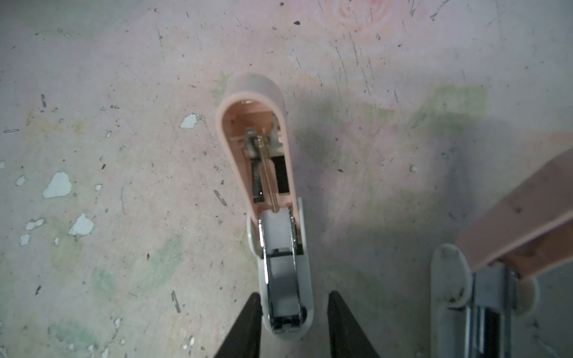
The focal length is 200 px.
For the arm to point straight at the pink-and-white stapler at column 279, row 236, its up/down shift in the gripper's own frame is 0.9 inches up.
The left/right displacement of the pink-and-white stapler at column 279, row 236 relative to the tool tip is 0.2 inches to the left.
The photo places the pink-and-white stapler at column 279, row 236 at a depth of 3.9 inches.
